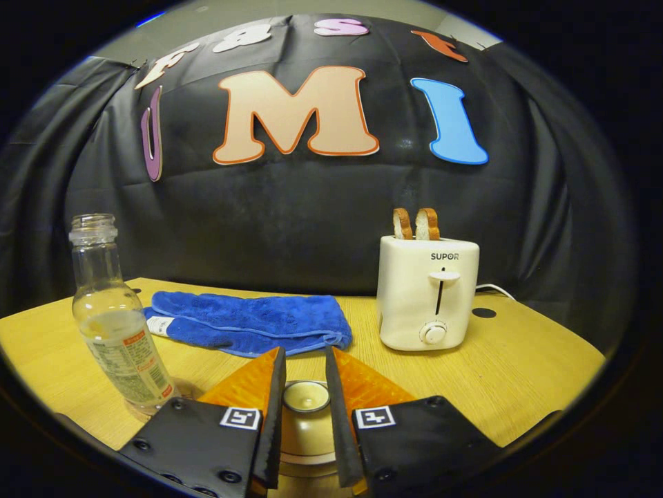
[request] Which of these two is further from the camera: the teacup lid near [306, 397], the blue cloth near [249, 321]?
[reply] The more distant is the blue cloth.
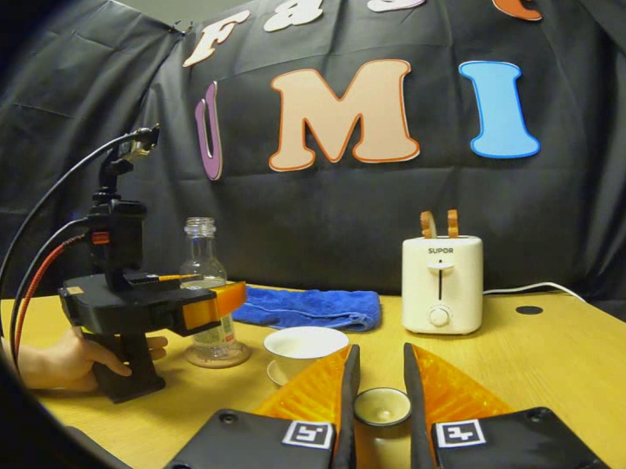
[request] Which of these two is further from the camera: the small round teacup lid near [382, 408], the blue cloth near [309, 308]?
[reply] The more distant is the blue cloth.
